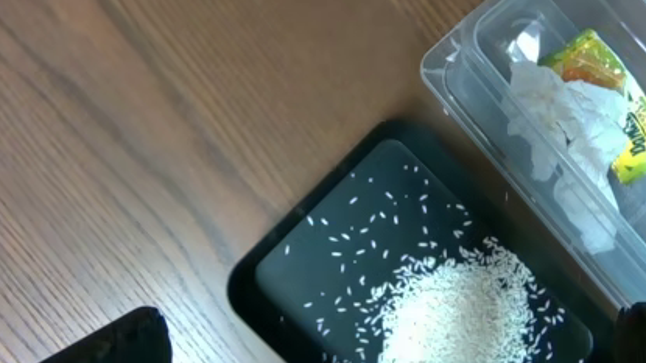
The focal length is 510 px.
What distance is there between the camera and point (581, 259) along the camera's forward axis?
406mm

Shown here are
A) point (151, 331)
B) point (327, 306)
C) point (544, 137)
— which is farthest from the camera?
point (327, 306)

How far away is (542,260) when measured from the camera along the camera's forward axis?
405 millimetres

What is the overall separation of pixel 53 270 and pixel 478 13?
35.7 cm

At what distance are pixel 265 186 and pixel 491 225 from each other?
0.185 metres

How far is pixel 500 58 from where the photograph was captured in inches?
16.21

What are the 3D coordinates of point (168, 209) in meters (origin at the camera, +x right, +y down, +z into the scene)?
(-0.114, 0.021, 0.401)

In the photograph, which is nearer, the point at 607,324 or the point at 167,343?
the point at 167,343

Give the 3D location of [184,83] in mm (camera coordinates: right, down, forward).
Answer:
(-107, -77, 409)

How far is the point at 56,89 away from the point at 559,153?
378 millimetres

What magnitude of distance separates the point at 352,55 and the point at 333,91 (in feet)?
0.113

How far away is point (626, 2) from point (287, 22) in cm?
26.3

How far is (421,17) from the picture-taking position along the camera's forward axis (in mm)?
420

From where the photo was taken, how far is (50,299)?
15.53 inches

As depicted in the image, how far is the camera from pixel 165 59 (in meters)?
0.411

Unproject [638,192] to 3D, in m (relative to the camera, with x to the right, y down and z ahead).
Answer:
(0.275, 0.010, 0.409)

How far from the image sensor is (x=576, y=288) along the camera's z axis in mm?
404

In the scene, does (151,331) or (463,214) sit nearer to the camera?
(151,331)

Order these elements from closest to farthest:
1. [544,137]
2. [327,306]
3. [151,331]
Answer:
[151,331], [544,137], [327,306]

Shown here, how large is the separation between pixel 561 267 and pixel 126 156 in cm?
35.8

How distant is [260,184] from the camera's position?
40.5cm

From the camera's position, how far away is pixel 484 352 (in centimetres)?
39.7

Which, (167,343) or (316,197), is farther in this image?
(316,197)
